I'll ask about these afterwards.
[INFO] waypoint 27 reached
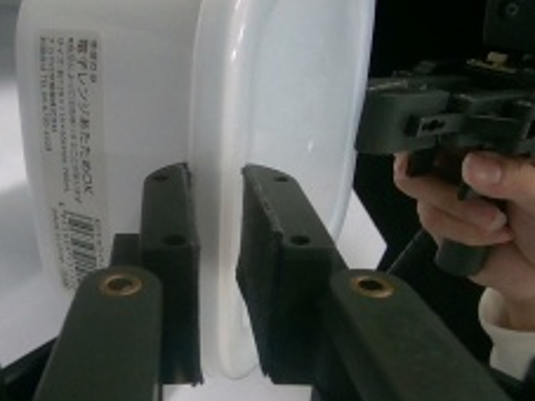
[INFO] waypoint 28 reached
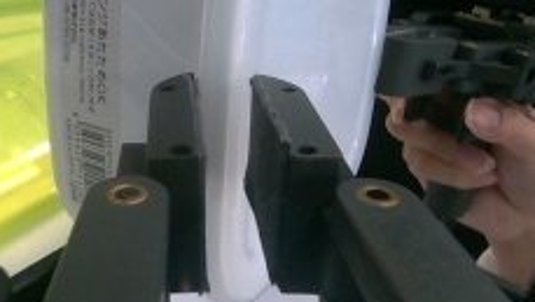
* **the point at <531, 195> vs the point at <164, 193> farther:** point at <531, 195>
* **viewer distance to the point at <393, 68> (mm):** 204
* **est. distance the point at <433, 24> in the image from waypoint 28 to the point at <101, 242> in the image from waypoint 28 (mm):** 249
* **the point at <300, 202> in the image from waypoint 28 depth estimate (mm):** 82
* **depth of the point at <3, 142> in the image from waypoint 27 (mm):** 220
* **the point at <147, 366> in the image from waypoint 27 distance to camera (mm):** 58
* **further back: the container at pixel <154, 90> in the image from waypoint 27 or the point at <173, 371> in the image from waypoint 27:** container at pixel <154, 90> in the image from waypoint 27
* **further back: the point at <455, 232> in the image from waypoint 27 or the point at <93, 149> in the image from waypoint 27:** point at <455, 232> in the image from waypoint 27
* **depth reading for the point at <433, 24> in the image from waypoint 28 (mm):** 275
